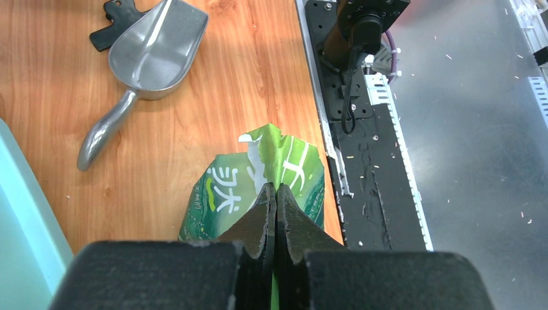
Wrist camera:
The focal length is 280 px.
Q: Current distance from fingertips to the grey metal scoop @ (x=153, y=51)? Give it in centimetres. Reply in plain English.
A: The grey metal scoop is located 27.7 cm from the end effector's fingertips.
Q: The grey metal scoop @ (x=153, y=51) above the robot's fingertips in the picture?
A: Yes.
